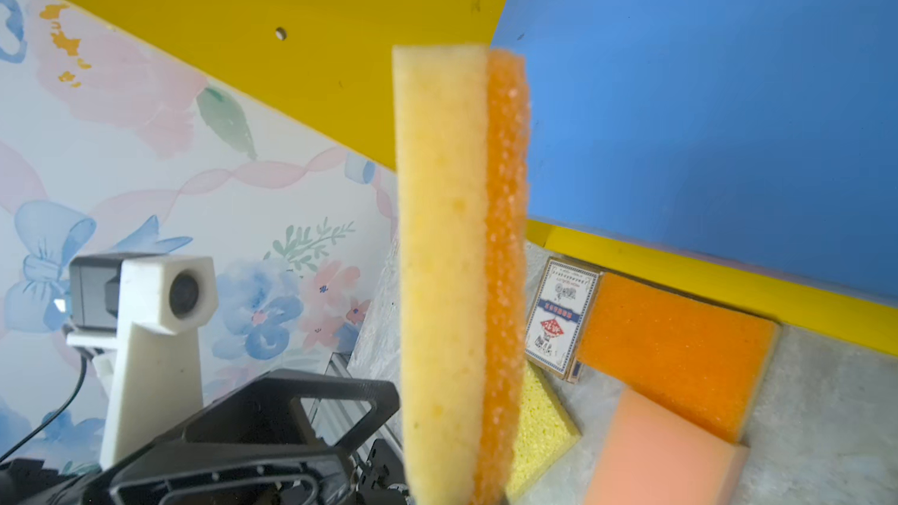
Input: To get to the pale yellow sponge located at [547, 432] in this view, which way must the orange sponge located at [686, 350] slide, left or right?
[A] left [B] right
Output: [A] left
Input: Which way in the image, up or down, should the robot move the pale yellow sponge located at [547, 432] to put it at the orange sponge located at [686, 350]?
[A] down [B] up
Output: [B] up
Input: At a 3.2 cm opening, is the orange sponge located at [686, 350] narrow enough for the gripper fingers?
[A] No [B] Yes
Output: [A] No
